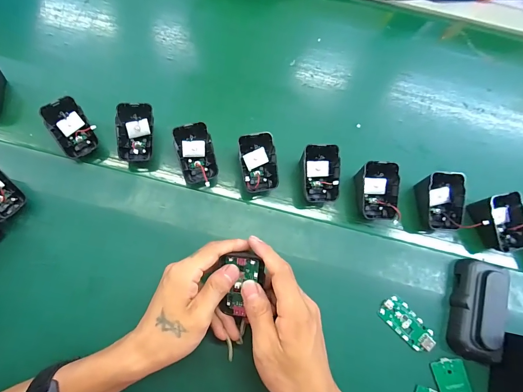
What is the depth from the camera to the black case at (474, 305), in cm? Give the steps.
Edges: (485, 262), (472, 360)
Actual size across the line of sight ≈ 11.0 cm
Size in the image = √((485 − 472)² + (360 − 262)²) = 99 px
Focal length ≈ 290 px
Distance = focal length × actual size ÷ size in the image = 290 × 11.0 ÷ 99 = 32.2 cm
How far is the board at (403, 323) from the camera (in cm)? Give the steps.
Edges: (383, 300), (432, 349)
Actual size across the line of sight ≈ 7.7 cm
Size in the image = √((432 − 383)² + (349 − 300)²) = 69 px
Distance = focal length × actual size ÷ size in the image = 290 × 7.7 ÷ 69 = 32.4 cm
